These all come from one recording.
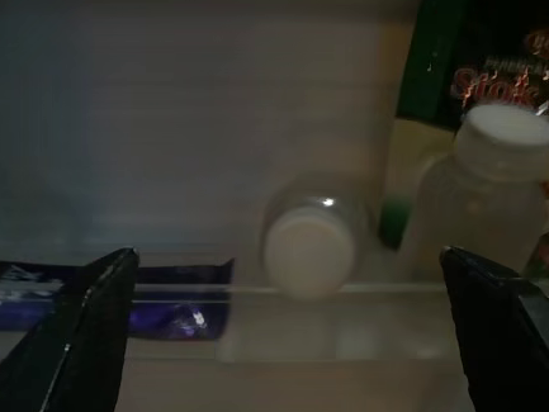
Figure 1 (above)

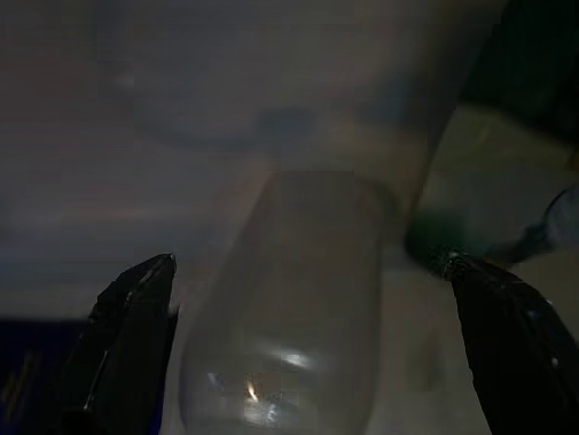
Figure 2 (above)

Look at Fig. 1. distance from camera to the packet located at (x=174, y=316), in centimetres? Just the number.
24.7

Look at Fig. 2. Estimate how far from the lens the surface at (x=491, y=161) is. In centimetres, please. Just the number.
14.9

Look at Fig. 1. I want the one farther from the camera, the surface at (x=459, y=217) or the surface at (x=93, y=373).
surface at (x=459, y=217)

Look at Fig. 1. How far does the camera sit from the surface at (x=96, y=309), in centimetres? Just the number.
8.3

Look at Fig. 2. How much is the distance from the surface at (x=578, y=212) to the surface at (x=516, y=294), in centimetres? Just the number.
8.3

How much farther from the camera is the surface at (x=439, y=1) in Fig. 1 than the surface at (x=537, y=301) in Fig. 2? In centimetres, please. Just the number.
18.1

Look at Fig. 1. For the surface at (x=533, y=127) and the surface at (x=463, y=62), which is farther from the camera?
surface at (x=463, y=62)

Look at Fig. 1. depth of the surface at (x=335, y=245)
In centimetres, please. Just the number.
24.6

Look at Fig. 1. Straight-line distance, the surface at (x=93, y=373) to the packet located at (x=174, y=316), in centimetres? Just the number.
17.0

